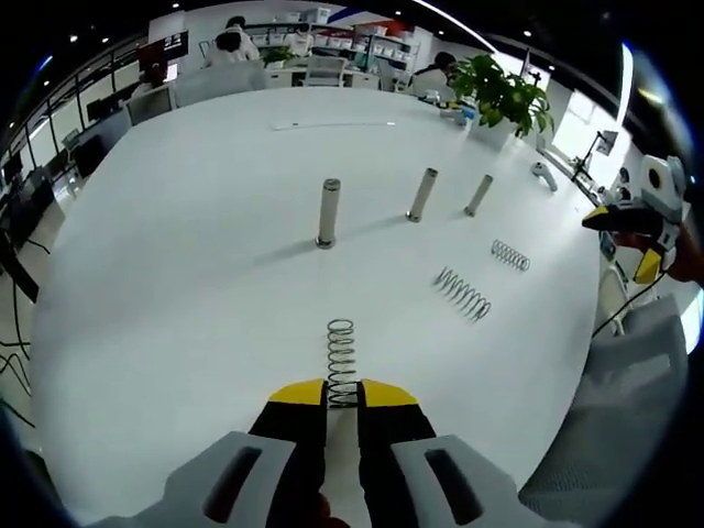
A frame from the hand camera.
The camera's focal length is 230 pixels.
**So how far away from us is the point at <175, 303> in this picture in millimeters?**
140 mm.

**depth from camera for the white tabletop seen at <198, 309>
In millimeters, please. (Use 'None' if it's out of view.)**
141 mm.

**How far does the point at <334, 275> lie from the point of view of this shot in millimeters?**
176 mm.

